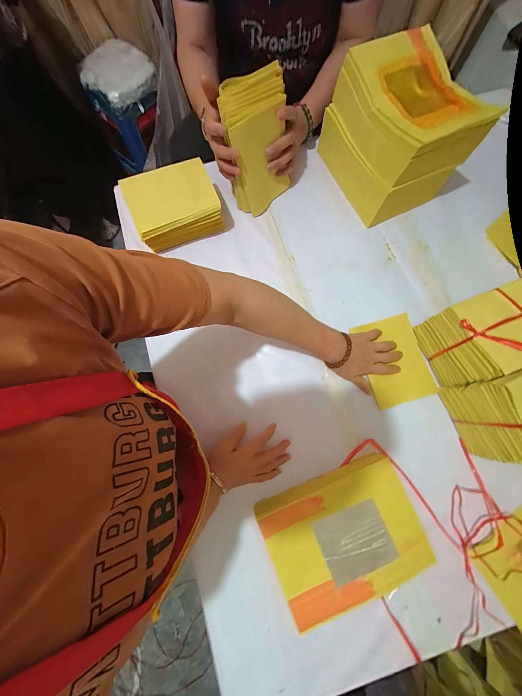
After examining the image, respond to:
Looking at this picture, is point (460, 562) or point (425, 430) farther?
point (425, 430)

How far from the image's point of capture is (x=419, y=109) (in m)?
0.453

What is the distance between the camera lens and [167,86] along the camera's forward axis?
806mm

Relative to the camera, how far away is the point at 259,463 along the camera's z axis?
0.409 metres

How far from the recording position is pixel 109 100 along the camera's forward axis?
1070 mm

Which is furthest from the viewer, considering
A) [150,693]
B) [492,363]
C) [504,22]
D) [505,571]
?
[150,693]

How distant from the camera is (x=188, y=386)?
46.7 cm

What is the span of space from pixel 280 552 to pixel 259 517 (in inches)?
2.11

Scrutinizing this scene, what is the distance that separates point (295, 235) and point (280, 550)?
1.866 feet

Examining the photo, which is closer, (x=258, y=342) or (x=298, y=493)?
(x=298, y=493)

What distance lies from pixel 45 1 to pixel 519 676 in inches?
97.19

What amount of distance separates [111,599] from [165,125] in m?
1.258

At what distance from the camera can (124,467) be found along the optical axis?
0.180 meters

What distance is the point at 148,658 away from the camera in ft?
3.639

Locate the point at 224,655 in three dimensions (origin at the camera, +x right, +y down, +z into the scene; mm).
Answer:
(-56, 467, 378)

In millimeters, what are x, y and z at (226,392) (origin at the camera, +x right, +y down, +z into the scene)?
(-65, 84, 473)

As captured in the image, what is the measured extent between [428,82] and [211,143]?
1.270 feet

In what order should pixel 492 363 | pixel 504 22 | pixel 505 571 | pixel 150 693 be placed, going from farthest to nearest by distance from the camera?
1. pixel 150 693
2. pixel 504 22
3. pixel 505 571
4. pixel 492 363

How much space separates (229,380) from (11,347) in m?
0.354

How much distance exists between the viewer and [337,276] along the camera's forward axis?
1.699 feet

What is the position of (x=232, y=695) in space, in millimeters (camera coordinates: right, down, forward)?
(-42, 517, 370)

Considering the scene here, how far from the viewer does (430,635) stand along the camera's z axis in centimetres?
38.4

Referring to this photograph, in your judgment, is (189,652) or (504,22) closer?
(504,22)
